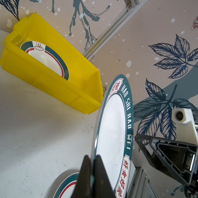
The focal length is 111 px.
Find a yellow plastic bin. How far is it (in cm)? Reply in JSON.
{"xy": [45, 80], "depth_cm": 35.5}
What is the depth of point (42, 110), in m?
0.357
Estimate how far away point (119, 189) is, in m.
0.168
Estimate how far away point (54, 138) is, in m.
0.339
